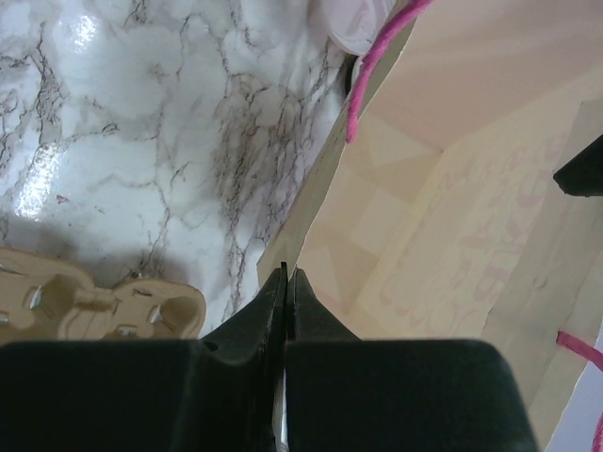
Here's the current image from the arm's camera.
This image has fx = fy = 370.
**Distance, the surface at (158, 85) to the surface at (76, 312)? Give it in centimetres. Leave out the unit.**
19.8

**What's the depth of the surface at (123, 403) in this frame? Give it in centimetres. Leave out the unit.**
3.1

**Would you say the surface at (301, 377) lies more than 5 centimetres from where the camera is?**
No.

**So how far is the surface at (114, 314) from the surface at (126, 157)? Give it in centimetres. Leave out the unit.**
15.1

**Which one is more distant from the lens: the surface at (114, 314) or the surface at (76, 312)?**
surface at (114, 314)

